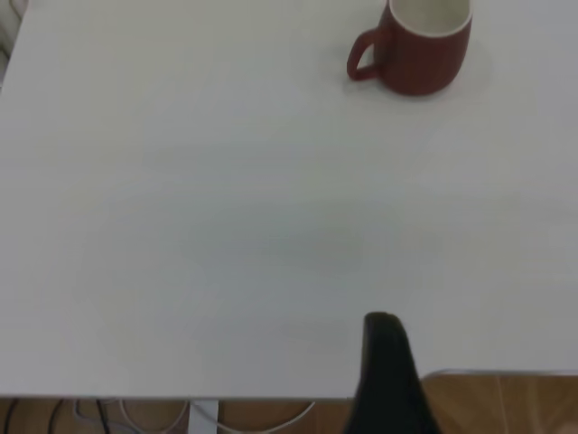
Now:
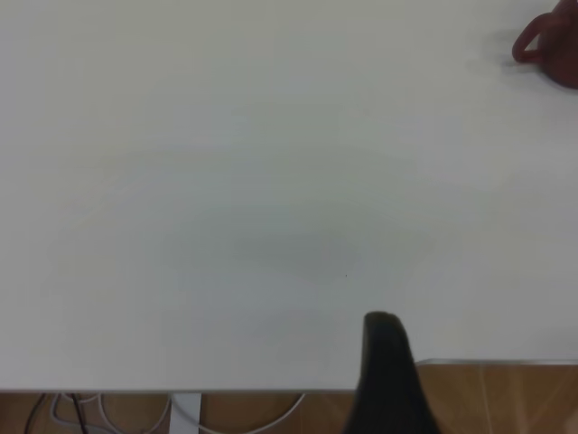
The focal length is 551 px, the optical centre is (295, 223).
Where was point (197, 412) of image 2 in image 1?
[215, 413]
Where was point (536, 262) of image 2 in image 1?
[550, 274]
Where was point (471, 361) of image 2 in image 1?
[485, 371]
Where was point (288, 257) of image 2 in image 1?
[305, 267]
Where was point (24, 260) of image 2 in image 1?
[52, 270]
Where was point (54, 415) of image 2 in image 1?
[77, 413]
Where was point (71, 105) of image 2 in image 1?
[96, 119]
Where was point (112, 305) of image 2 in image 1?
[136, 314]
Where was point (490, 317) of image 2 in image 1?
[504, 328]
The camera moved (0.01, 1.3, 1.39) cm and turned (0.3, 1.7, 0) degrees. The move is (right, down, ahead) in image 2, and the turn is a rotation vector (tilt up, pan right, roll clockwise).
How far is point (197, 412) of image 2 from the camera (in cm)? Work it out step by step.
In image 1: (215, 413)
Lens distortion: small
Corrected for the turn = (215, 413) rotated by (-0.3, -1.7, 0) degrees = (198, 417)
Parallax in y = 417 - 412 = 5 px, too small to triangulate
Depth ≈ 124.2 cm
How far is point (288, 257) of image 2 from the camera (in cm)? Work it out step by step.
In image 1: (305, 267)
Lens distortion: small
Corrected for the turn = (305, 267) rotated by (-0.3, -1.7, 0) degrees = (289, 270)
Parallax in y = 270 - 257 = 13 px
Pixels from centre = 270 - 223 = 47 px
Depth = (focal length · move down - pixels from centre · move ahead) / parallax = (551 · 1.3 - 47 · 1.39) / 13 = (716.3 - 65.33) / 13 = 650.97 / 13 = 50.1 cm
